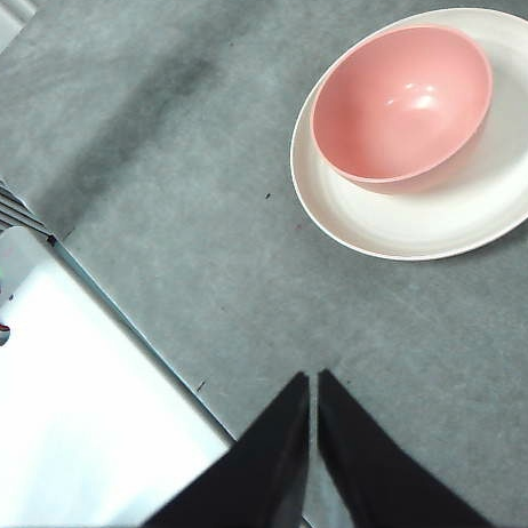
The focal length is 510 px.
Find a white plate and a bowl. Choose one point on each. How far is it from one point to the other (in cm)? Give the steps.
White plate: at (505, 172), depth ≈ 35.0 cm
Bowl: at (401, 101), depth ≈ 38.7 cm
Difference across the image ≈ 8.7 cm
Depth difference = 38.7 - 35.0 = 3.7 cm
Distance = √(difference across the image² + depth difference²) = √(8.7² + 3.7²) = 9.5 cm
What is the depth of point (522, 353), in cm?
30.5
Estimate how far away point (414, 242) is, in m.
0.353
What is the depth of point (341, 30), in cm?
45.6
